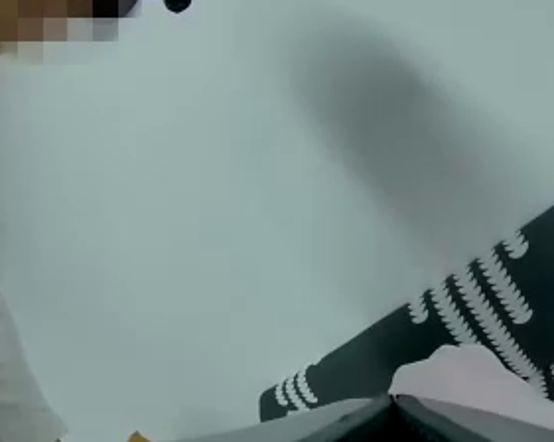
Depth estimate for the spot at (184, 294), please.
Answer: 96.0 cm
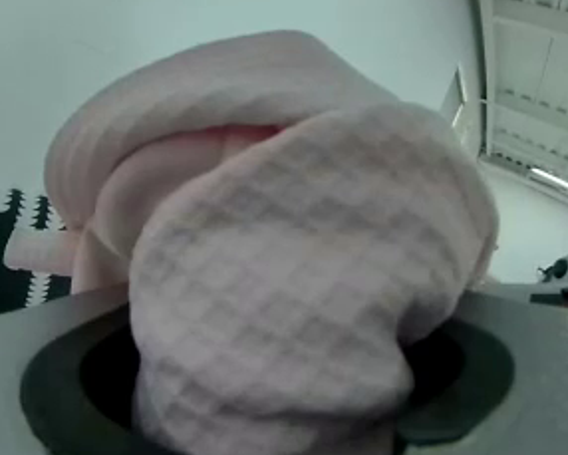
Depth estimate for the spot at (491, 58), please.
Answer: 251.5 cm
